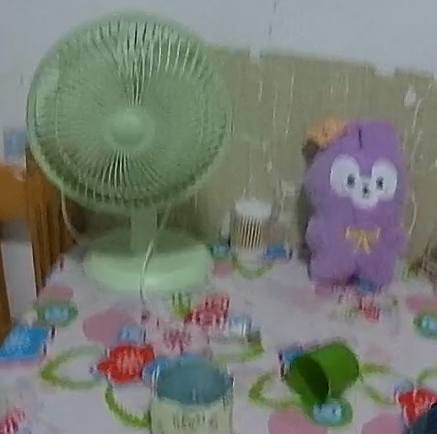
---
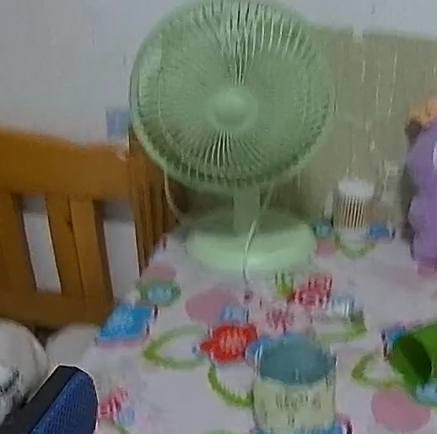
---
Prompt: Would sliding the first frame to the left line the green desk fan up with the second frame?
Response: no

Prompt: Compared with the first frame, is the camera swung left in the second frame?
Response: yes

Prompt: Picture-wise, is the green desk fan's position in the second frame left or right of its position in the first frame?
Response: right

